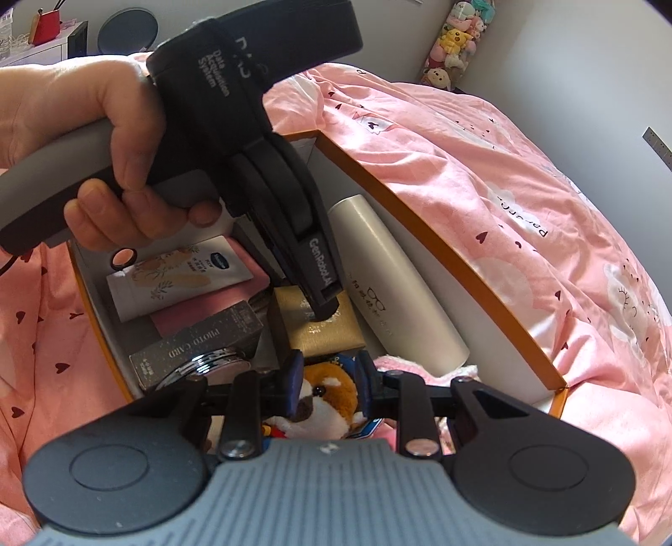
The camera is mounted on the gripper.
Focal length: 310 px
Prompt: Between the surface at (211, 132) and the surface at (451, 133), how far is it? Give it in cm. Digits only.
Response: 58.6

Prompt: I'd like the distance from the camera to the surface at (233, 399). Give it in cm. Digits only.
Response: 7.9

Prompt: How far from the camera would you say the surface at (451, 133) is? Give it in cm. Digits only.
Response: 54.4

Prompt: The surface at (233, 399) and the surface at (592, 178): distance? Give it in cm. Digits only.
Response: 201.9

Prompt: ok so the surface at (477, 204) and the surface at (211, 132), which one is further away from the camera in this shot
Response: surface at (477, 204)

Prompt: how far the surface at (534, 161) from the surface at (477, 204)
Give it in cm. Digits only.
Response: 71.6

